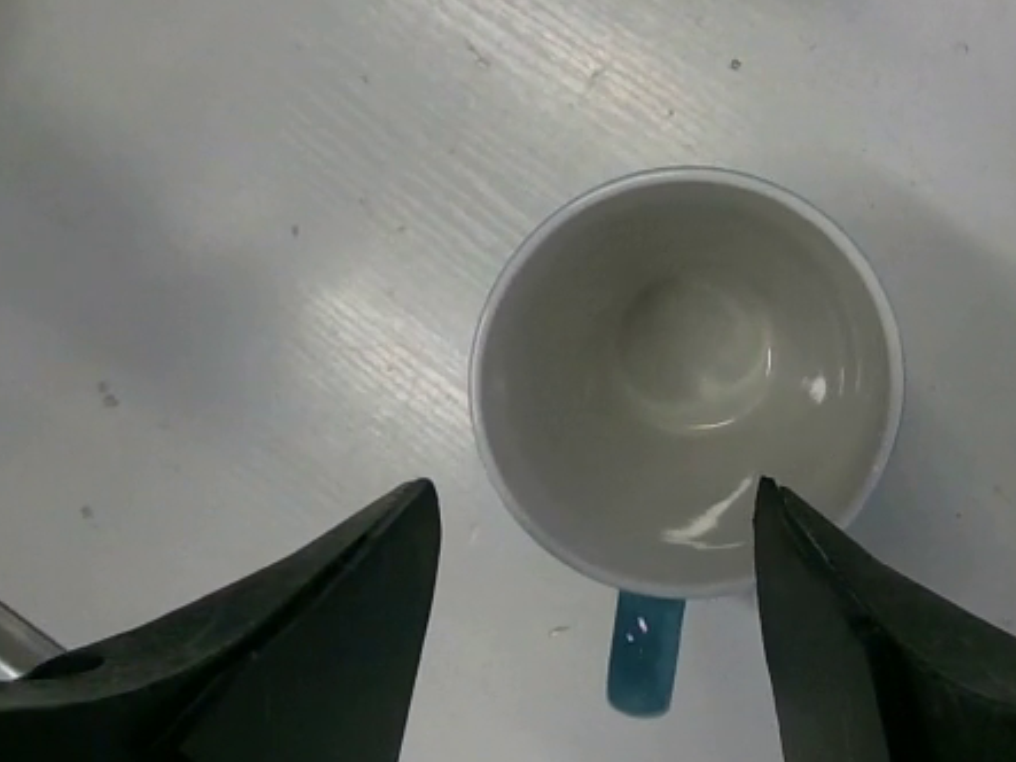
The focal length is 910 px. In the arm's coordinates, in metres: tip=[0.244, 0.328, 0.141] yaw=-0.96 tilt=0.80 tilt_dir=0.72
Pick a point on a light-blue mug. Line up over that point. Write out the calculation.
Light-blue mug: at (689, 340)
Going straight down, the gripper lands at: (655, 424)
Offset right in the picture ≈ 0.009 m
Offset up in the picture ≈ 0.024 m
Picture right, in the arm's axes = (cos(yaw), sin(yaw)) = (cos(-0.96), sin(-0.96)) = (0.574, -0.819)
Picture up, in the arm's axes = (-sin(yaw), cos(yaw)) = (0.819, 0.574)
Move = offset right × picture right + offset up × picture up = 0.009 × (0.574, -0.819) + 0.024 × (0.819, 0.574) = (0.025, 0.006) m
New position = tip + move = (0.244, 0.328) + (0.025, 0.006) = (0.269, 0.334) m
Length of the move = √(0.025² + 0.006²) = 0.026 m
Lined up before the move (within 0.02 m)? 0.026 ≥ 0.02, so no
